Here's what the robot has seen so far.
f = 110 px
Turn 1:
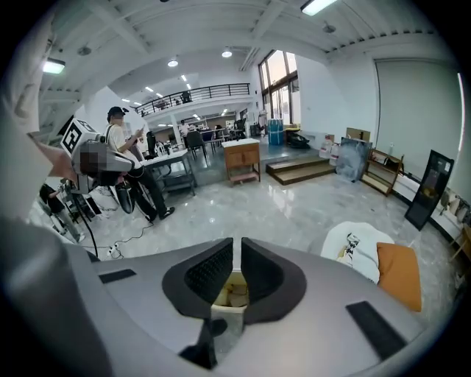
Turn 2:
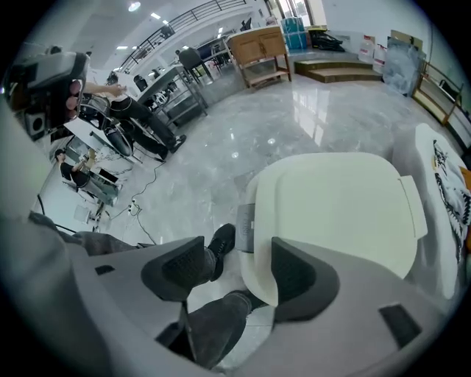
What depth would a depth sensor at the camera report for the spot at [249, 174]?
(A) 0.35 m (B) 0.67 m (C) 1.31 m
(B) 0.67 m
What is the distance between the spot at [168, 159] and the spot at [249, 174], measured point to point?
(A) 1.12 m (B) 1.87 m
(A) 1.12 m
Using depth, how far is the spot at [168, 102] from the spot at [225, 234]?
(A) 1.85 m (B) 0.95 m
(A) 1.85 m
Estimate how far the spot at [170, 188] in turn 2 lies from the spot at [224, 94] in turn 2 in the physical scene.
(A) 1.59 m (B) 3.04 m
(A) 1.59 m
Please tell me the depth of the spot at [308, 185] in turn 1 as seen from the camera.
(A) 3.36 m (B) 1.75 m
(B) 1.75 m
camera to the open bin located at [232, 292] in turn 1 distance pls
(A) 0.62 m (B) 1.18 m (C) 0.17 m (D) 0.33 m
(A) 0.62 m
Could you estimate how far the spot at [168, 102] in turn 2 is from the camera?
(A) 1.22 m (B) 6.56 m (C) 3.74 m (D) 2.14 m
(A) 1.22 m
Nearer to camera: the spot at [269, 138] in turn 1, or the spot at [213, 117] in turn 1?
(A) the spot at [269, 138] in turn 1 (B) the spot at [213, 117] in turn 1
(A) the spot at [269, 138] in turn 1
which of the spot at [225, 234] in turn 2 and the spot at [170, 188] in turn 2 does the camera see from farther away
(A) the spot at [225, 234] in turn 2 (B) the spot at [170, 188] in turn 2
(B) the spot at [170, 188] in turn 2
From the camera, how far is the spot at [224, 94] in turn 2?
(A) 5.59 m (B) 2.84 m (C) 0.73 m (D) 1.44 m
(D) 1.44 m
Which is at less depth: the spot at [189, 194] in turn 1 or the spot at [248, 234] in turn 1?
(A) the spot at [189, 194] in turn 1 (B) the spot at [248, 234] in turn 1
(B) the spot at [248, 234] in turn 1
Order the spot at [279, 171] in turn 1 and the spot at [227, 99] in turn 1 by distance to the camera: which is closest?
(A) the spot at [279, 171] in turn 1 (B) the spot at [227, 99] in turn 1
(A) the spot at [279, 171] in turn 1
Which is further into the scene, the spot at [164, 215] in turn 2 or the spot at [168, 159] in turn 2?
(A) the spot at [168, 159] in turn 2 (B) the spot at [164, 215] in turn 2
(A) the spot at [168, 159] in turn 2
